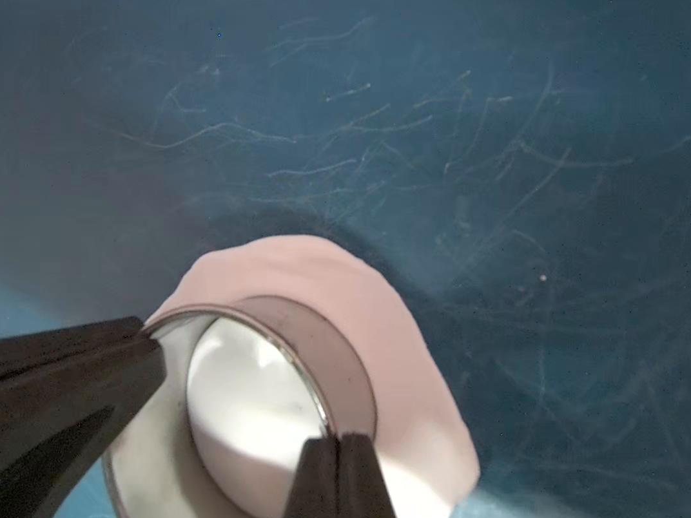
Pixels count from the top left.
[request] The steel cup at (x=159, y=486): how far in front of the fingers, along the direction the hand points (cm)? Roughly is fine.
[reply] 2 cm
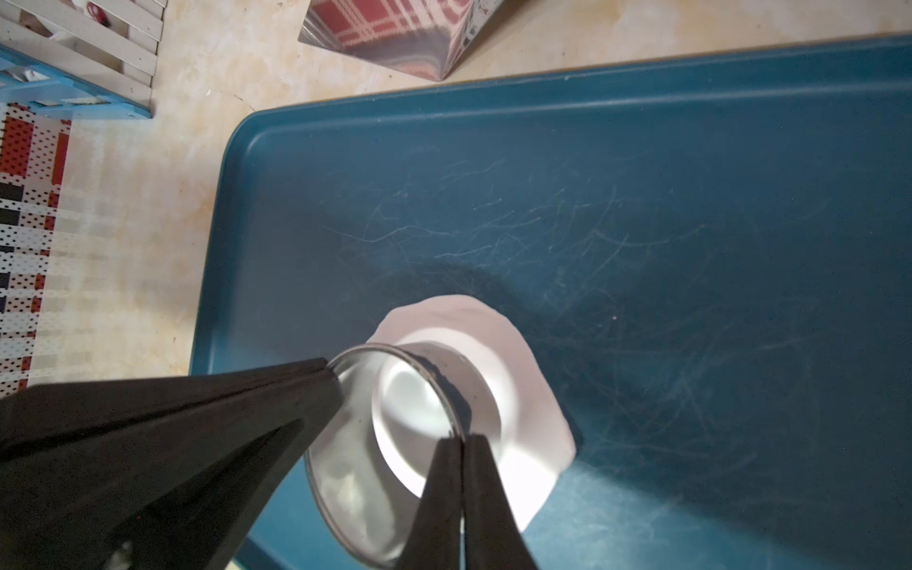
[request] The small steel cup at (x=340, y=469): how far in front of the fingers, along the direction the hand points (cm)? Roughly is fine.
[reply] 2 cm
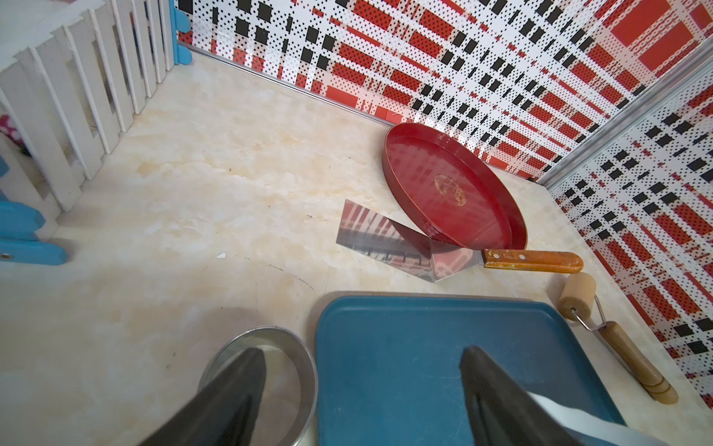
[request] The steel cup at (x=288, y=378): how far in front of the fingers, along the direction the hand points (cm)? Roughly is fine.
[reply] 6 cm
